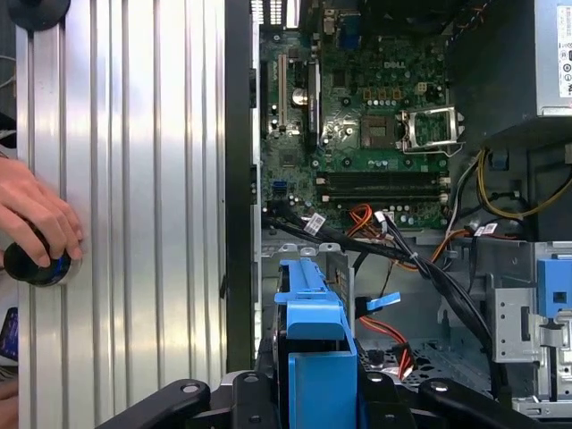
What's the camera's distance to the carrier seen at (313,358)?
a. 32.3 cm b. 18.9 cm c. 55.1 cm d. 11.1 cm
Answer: d. 11.1 cm
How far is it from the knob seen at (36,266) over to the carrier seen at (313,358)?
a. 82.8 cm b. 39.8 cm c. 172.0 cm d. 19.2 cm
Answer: b. 39.8 cm
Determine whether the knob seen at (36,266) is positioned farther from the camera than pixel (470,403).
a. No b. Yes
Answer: b. Yes
